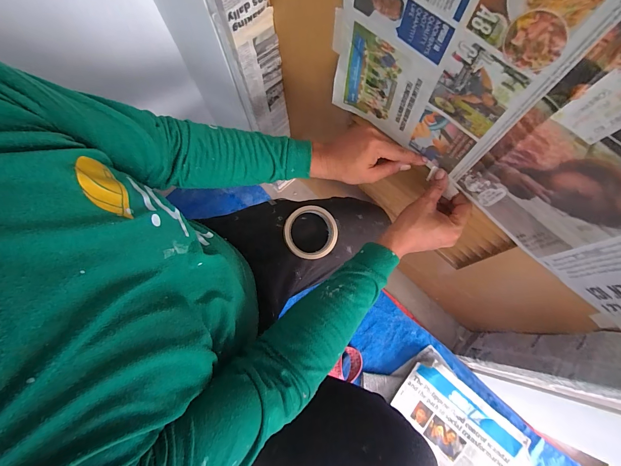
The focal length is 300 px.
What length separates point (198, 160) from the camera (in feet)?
1.43

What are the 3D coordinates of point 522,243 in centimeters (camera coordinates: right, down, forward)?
(29.9, 1.5, 42.1)

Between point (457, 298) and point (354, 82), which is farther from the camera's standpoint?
point (457, 298)

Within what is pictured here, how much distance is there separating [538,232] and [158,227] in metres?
0.46

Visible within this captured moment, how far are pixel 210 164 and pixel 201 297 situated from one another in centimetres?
19.5

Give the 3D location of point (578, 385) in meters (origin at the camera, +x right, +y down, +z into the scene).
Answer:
(0.376, 0.214, 0.420)

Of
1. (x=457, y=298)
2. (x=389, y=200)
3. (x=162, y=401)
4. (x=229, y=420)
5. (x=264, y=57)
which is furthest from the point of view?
(x=457, y=298)

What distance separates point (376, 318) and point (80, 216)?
77.2cm

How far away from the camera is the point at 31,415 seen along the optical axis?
16.9 cm

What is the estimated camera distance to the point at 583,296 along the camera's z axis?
405mm

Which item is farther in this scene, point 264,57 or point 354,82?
point 264,57

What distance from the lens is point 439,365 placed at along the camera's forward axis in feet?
2.62

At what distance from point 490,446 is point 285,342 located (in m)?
0.72

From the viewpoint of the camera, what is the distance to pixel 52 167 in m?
0.22

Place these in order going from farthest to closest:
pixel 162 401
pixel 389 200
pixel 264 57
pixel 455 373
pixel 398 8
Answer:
pixel 455 373 → pixel 389 200 → pixel 264 57 → pixel 398 8 → pixel 162 401

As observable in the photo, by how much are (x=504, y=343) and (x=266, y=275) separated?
0.52m

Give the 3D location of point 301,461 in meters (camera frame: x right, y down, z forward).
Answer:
(-0.011, 0.295, 0.387)

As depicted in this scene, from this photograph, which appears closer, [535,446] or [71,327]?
[71,327]

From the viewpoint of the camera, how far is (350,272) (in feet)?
1.41

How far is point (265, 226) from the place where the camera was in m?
0.55

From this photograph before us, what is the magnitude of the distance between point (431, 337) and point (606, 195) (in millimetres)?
633

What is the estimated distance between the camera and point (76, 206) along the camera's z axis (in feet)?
0.76

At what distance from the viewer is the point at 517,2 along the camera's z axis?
0.23m
